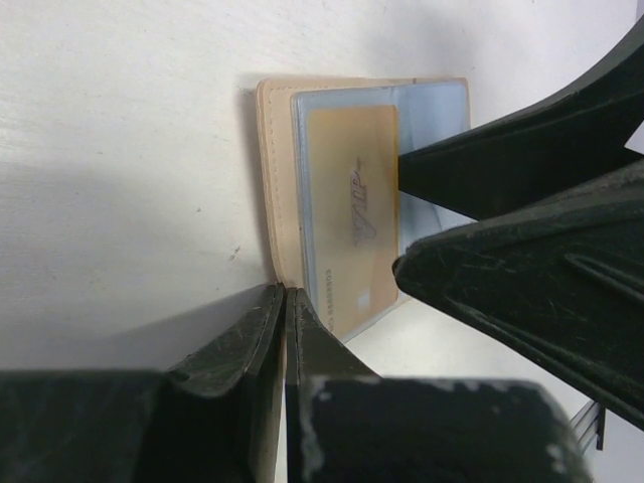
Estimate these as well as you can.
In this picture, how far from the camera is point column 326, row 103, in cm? 15.1
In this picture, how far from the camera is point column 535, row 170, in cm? 18.2
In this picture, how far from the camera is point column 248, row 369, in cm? 7.8
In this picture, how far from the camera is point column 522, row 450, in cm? 3.1
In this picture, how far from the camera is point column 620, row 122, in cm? 17.2
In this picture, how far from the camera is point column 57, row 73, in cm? 9.8
